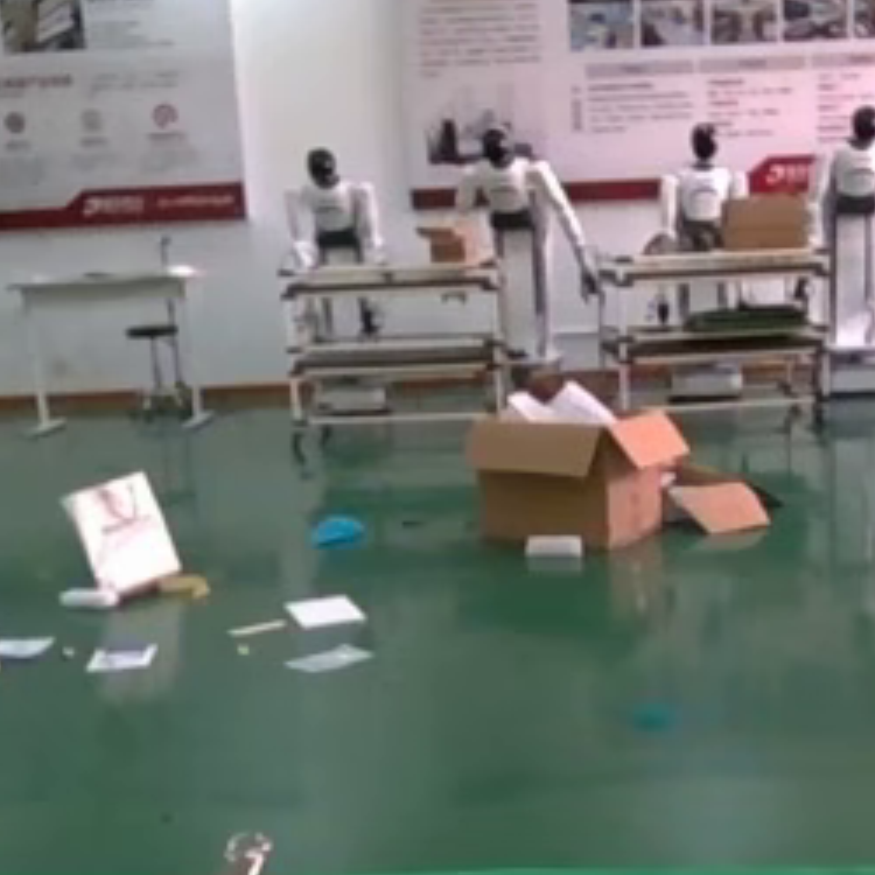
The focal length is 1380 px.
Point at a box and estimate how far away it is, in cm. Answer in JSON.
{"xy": [551, 477], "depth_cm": 433.3}
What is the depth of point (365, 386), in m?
7.01
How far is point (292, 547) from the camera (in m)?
4.79
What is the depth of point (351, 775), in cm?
300.7
